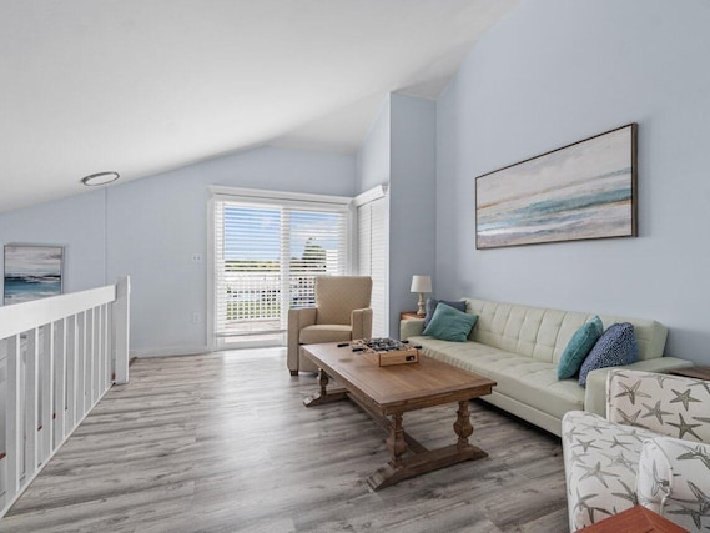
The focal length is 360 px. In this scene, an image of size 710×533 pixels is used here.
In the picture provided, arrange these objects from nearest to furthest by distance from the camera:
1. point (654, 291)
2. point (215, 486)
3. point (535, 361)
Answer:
point (215, 486) < point (654, 291) < point (535, 361)

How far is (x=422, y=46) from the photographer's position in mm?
3404

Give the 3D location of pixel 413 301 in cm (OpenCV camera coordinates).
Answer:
(74, 44, 445)

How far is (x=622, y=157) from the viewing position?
2465mm

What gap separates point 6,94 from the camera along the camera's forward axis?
1.84 meters

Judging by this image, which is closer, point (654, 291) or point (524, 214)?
point (654, 291)

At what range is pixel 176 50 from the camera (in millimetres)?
2142

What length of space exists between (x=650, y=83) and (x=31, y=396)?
4150mm

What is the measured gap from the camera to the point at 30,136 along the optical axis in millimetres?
2328

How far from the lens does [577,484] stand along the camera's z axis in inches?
48.5

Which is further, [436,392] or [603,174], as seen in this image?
[603,174]

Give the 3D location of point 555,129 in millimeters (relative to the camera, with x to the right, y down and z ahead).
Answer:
(1719, -1172, 3001)

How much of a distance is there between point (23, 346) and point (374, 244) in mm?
3917

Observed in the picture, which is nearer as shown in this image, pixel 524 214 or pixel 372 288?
pixel 524 214

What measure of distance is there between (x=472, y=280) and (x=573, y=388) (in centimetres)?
193

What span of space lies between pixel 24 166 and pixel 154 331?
7.56 feet

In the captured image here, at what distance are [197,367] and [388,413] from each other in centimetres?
293

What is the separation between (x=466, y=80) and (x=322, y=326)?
10.5 feet

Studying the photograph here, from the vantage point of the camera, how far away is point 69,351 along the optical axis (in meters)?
2.41

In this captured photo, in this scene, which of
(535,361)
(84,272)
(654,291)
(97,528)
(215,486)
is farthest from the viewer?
(84,272)

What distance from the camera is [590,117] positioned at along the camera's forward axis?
2.71m

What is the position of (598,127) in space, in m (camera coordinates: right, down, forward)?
(1.85, -1.05, 2.66)

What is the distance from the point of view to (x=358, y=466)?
197cm
